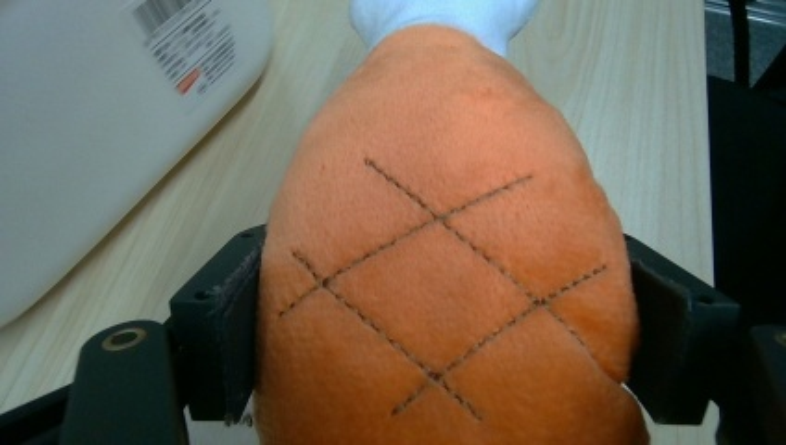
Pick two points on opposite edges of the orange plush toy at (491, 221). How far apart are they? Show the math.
Real span ≈ 6.2 cm
Edge pixels: (270, 223), (618, 220)
Apparent span = sqrt((618 - 270)^2 + (223 - 220)^2) = 348 px
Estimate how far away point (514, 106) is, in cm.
7.0
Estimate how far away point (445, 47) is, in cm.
7.7
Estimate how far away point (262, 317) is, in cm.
7.2
